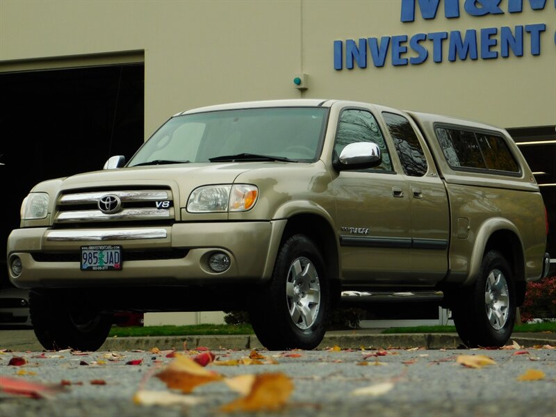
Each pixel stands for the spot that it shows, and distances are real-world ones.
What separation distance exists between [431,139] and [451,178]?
468 millimetres

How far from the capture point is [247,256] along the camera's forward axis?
14.1 metres

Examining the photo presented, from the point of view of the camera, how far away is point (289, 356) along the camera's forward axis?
41.4 feet

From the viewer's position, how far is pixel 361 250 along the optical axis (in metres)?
16.1

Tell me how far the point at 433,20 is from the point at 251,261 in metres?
19.0

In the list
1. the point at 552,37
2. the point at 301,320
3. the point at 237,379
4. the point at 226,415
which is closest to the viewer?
the point at 226,415

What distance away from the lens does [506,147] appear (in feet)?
69.2

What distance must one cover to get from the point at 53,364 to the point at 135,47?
24.8 m

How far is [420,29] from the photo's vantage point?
108ft

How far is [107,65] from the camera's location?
37.5 meters

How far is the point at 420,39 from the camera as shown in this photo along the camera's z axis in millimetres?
32875

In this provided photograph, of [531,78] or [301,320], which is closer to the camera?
[301,320]

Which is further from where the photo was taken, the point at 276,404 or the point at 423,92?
the point at 423,92

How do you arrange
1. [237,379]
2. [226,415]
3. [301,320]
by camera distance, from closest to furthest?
[226,415], [237,379], [301,320]

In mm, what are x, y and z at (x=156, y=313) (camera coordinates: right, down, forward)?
(-1813, 1574, 33875)

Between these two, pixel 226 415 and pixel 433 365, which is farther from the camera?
pixel 433 365

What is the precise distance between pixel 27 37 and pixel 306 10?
19.4ft

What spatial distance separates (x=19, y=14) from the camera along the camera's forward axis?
124 ft

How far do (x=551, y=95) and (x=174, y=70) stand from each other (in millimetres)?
6829

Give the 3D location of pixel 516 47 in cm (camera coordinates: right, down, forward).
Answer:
(335, -227, 3191)

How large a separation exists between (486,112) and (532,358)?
20.1 m

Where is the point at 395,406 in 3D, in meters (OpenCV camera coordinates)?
(0.35, 0.59, 6.77)

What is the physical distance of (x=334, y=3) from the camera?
112 feet
